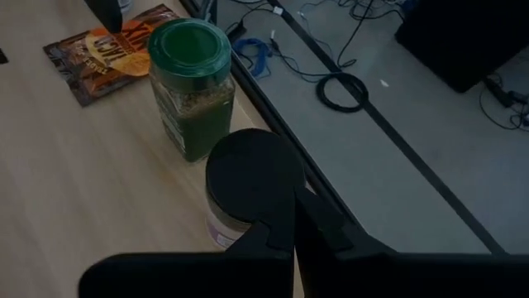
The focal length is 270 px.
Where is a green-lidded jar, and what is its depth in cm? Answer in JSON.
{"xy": [192, 87], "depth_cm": 15.4}
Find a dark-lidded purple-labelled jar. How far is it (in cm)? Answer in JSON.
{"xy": [247, 194], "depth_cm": 11.6}
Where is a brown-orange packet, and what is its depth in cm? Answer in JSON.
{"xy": [108, 54], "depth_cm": 24.8}
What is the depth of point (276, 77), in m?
1.508
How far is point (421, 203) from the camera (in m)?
1.340
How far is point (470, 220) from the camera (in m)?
1.350
